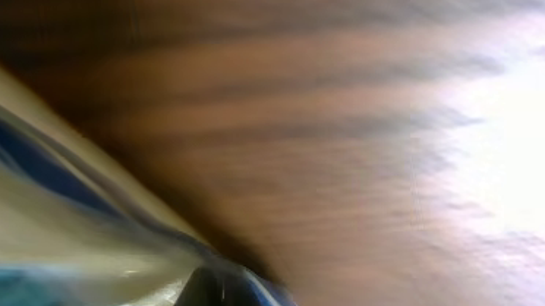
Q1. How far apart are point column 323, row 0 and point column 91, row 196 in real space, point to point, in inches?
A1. 2.2 in

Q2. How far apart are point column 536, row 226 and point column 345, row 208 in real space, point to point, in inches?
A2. 1.5 in

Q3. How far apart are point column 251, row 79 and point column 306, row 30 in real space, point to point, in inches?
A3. 0.5 in

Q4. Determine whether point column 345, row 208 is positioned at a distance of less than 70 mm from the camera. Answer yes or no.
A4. no

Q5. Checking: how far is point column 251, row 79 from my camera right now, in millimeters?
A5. 77 mm

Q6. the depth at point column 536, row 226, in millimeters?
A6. 99 mm

